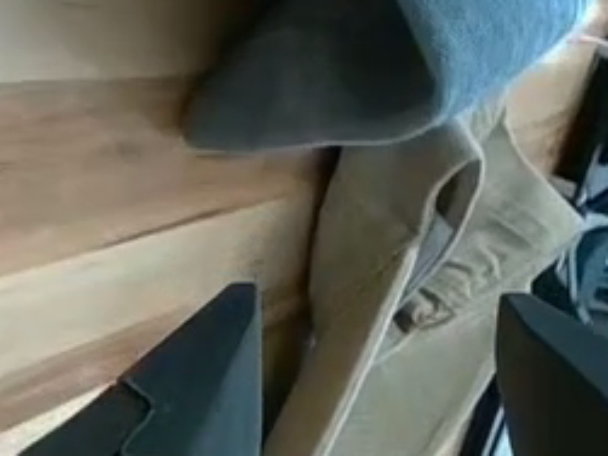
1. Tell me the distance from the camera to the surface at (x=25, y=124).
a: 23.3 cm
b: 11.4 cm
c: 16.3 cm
c
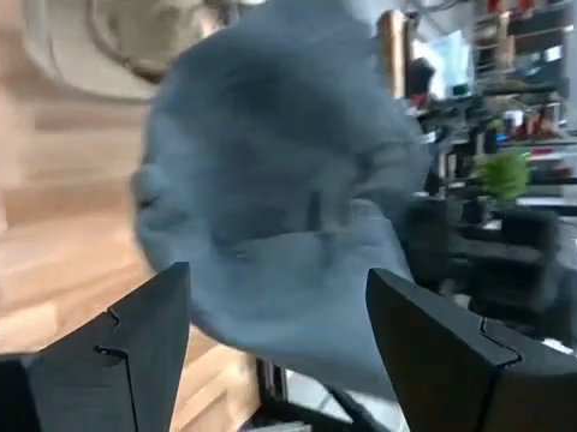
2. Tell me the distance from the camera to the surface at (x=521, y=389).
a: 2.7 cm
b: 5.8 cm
b
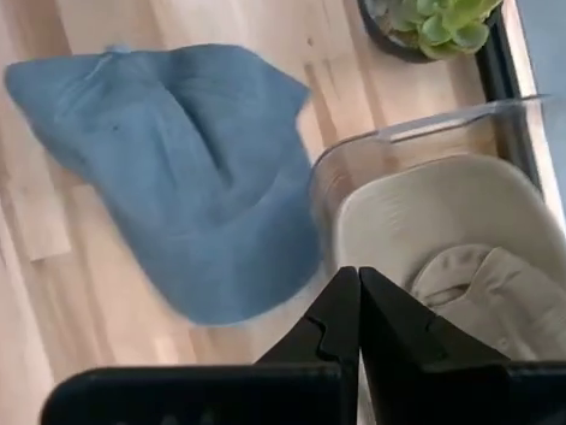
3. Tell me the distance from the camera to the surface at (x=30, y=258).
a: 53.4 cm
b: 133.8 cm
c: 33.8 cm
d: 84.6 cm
c
